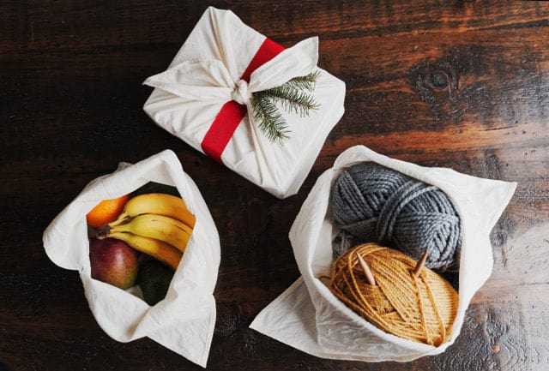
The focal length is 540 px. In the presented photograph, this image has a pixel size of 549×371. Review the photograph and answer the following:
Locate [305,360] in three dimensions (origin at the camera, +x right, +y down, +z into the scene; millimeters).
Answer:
(52, 290, 890)

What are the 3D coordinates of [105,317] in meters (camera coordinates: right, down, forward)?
(-0.25, 0.20, 0.80)

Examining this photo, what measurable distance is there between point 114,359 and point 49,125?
1.40 feet

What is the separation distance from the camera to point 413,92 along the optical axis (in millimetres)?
942

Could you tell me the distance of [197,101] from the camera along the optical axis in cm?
84

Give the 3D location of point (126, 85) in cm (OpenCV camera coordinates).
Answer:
(-26, -18, 96)

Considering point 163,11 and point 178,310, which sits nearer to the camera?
point 178,310

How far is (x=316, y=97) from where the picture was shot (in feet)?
2.82

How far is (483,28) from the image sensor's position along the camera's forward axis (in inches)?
37.6

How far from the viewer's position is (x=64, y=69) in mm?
978

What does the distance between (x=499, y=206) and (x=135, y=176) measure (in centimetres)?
57

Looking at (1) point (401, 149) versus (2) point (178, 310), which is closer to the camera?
(2) point (178, 310)

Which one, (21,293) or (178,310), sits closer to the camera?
(178,310)

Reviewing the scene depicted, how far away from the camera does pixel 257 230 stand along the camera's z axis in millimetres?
915

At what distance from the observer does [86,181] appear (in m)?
0.94

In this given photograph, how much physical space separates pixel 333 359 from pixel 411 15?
61 cm

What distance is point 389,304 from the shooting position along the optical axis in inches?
28.1

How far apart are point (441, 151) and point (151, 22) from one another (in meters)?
0.57

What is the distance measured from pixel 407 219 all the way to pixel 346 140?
0.24 meters

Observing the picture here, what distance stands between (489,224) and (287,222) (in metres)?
0.32

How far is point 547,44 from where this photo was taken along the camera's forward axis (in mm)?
951
